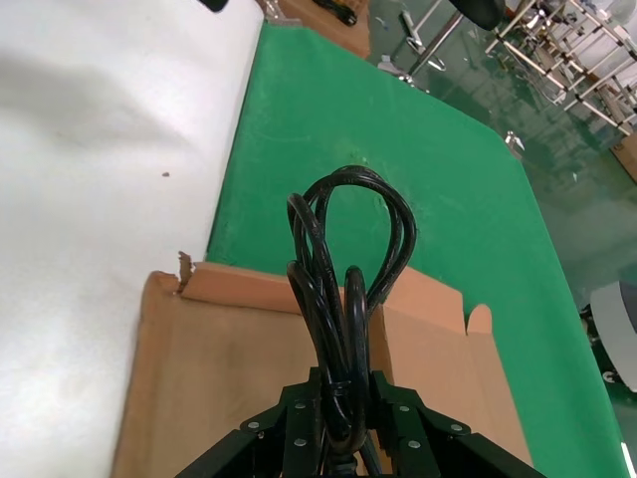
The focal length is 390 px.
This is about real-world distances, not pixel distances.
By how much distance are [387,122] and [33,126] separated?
47.7cm

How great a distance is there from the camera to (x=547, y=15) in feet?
12.237

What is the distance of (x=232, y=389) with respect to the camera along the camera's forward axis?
31.3cm

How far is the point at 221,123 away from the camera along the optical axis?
46.9 cm

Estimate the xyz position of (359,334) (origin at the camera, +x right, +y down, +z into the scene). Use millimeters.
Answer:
(14, 33, 140)

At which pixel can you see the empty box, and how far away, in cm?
[228, 358], 32.4 cm

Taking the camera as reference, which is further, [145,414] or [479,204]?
[479,204]

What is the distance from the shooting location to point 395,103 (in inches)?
26.83

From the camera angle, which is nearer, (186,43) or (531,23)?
(186,43)

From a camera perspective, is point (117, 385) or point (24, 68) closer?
point (117, 385)

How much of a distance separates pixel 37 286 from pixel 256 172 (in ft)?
0.781

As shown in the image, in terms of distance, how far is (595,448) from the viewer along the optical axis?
19.23 inches

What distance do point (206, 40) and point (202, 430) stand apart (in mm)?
492

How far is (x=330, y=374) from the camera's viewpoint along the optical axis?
13.7 centimetres

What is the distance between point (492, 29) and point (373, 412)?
7.408ft

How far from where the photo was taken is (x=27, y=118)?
1.170ft

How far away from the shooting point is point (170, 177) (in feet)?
1.301

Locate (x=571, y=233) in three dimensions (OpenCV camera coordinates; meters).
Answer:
(1.742, -0.055, 2.680)
